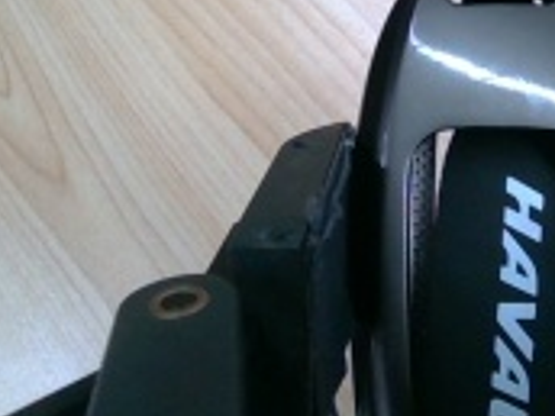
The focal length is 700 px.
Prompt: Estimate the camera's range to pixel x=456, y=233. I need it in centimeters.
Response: 8.6 centimeters

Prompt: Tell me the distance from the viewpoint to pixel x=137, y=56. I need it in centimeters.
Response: 25.0 centimeters

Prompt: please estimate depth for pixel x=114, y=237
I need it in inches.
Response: 9.4 inches

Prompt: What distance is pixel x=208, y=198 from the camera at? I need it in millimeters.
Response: 232 millimeters

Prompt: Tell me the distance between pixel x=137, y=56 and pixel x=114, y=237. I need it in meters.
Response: 0.061 meters

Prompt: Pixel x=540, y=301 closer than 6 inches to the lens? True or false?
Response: true

